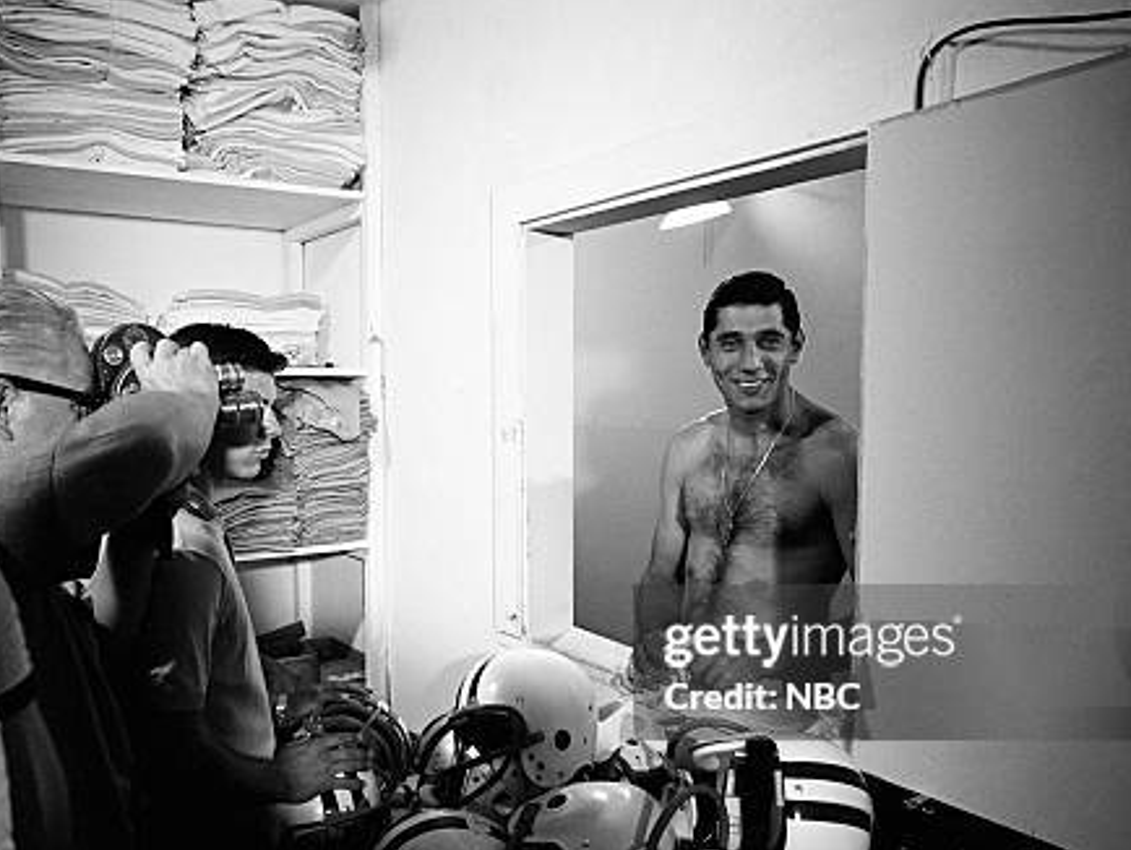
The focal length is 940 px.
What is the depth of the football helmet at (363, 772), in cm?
162.9
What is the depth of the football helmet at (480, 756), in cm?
158.6
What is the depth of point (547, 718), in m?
1.579
